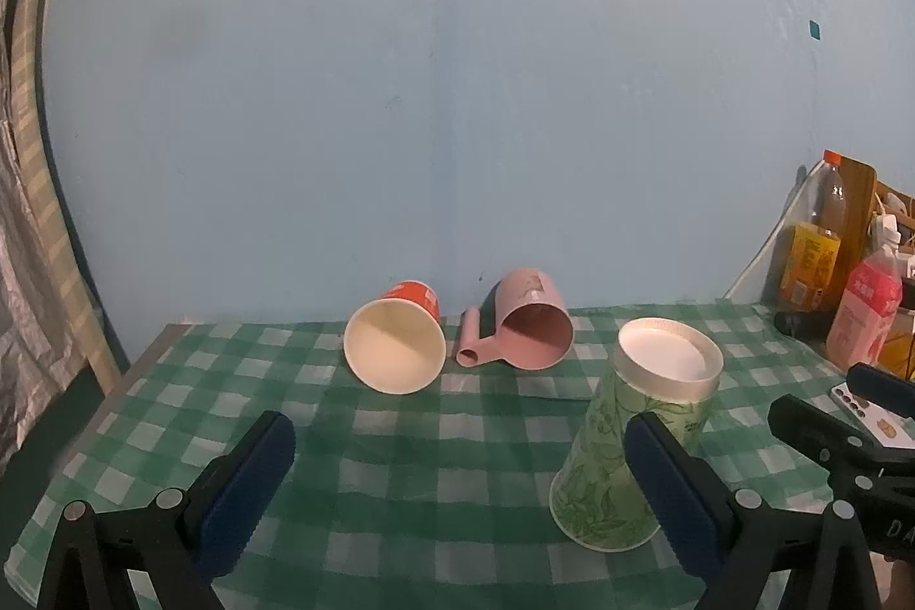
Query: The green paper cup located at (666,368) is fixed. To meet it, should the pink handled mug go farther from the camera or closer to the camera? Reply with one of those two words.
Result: closer
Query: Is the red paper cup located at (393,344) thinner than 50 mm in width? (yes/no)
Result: No
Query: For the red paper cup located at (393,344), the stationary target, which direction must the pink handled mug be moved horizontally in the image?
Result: left
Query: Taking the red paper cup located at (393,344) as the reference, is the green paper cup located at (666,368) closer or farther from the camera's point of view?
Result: closer
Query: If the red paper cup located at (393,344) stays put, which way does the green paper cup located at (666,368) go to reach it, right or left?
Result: left
